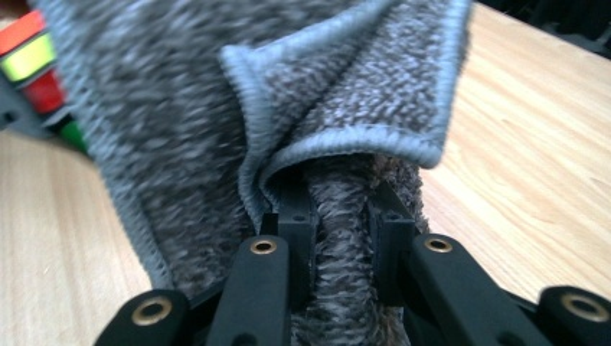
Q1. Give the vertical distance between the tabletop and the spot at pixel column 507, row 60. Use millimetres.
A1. 0 millimeters

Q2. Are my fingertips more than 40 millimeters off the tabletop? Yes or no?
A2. Yes

